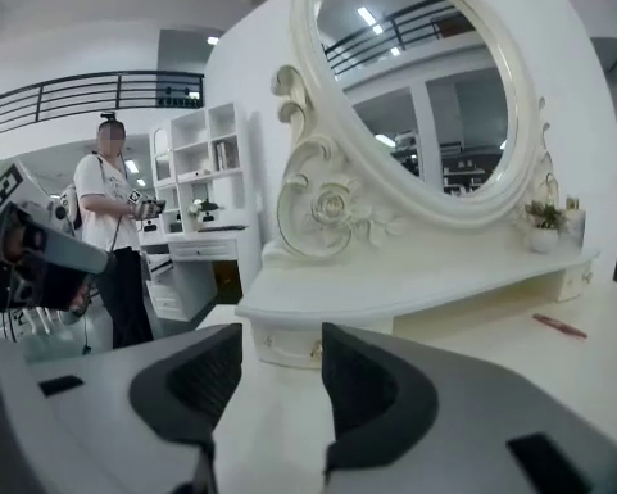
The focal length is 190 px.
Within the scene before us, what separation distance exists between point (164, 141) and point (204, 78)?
90.79 inches

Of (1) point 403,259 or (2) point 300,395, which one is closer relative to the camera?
(2) point 300,395

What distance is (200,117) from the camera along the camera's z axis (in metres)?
1.385

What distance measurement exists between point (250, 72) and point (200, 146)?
3.208 ft

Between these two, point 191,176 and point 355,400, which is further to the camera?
point 191,176

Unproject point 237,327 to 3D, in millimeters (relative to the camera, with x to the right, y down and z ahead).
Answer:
(-38, 46, 100)

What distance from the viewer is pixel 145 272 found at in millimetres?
1089

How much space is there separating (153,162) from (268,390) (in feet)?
7.173

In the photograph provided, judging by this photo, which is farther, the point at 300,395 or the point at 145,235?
the point at 145,235

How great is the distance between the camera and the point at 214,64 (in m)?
2.013

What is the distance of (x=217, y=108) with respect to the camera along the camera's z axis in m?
1.324

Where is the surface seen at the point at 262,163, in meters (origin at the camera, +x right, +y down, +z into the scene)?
(-0.418, -0.778, 1.660)

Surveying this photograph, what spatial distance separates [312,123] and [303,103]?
0.115 feet

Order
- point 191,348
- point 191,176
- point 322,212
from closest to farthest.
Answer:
point 191,348 → point 322,212 → point 191,176

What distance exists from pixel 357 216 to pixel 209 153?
165.6 cm

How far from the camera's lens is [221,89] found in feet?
6.505

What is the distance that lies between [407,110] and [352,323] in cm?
316.8

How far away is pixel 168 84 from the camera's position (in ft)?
7.260

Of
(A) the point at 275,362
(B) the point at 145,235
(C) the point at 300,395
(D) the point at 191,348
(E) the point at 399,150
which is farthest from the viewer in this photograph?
(E) the point at 399,150

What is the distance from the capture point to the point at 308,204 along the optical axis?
292 millimetres

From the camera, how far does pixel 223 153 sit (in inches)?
57.80

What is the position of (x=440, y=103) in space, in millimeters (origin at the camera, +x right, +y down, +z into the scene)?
(1838, -1844, 1976)

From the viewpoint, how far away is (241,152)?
4.894ft
